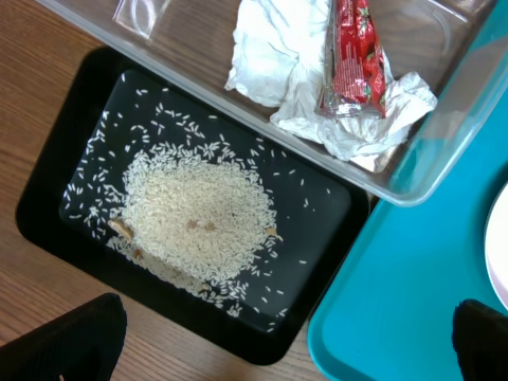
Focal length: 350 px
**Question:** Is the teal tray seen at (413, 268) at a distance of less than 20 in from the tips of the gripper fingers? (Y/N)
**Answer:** Y

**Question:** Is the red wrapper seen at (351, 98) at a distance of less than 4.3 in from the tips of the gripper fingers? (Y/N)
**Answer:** N

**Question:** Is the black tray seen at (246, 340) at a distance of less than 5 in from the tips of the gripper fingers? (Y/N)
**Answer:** N

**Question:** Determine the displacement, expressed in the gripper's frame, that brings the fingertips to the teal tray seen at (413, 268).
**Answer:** right 4.5 in, down 5.3 in, forward 7.4 in

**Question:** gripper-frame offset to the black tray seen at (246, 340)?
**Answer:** left 1.7 in, down 7.9 in, forward 6.4 in

